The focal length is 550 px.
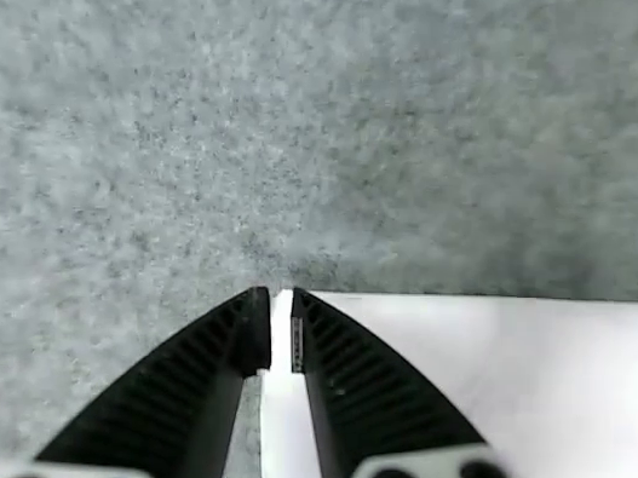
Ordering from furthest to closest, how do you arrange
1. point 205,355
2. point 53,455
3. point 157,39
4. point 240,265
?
point 240,265, point 157,39, point 205,355, point 53,455

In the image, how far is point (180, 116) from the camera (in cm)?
13.5

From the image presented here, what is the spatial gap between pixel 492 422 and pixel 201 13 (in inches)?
5.00

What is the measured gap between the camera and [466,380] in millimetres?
147

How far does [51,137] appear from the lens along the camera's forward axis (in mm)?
135

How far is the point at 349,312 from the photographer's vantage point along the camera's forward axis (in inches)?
5.87

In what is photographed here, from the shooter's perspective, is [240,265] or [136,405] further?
[240,265]

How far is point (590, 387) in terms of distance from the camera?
0.492 ft

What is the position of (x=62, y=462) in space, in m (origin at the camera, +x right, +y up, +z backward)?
(-0.037, -0.032, -0.079)

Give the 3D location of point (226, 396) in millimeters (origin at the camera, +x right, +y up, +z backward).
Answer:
(-18, -31, -108)

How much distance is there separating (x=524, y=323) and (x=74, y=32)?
0.132 meters

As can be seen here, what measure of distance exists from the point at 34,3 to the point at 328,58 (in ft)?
0.230

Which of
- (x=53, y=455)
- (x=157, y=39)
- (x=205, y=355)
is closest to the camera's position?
(x=53, y=455)

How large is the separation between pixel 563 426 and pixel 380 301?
58 millimetres

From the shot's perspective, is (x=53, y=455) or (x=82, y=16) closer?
(x=53, y=455)

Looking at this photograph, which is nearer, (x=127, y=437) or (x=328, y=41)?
(x=127, y=437)

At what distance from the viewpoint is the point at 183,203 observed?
5.61 inches

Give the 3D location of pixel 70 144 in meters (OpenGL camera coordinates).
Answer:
(-0.063, 0.024, -0.136)

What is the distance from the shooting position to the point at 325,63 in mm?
133

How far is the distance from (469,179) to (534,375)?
0.176 feet

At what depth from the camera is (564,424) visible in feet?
0.500

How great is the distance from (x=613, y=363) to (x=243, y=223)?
0.336 feet

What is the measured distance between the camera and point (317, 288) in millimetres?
152
